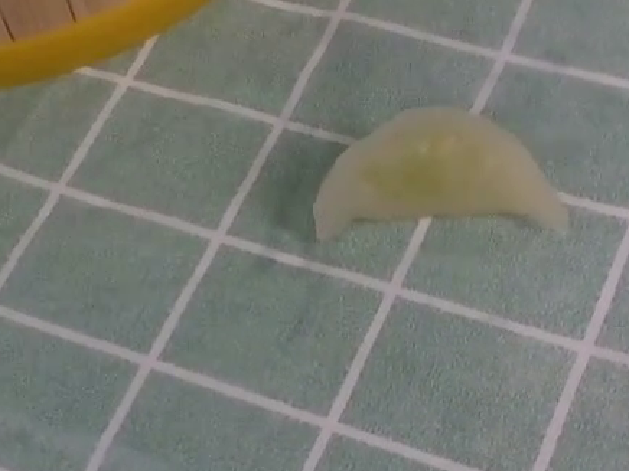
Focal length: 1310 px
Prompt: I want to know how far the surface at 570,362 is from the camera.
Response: The surface at 570,362 lies at roughly 30.9 cm from the camera.

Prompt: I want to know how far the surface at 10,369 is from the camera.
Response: The surface at 10,369 lies at roughly 32.4 cm from the camera.

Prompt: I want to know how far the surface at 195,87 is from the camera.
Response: The surface at 195,87 lies at roughly 37.1 cm from the camera.

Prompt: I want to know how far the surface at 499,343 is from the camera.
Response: The surface at 499,343 lies at roughly 31.4 cm from the camera.

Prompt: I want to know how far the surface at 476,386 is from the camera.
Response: The surface at 476,386 lies at roughly 30.8 cm from the camera.

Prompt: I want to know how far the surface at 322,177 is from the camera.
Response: The surface at 322,177 lies at roughly 34.8 cm from the camera.

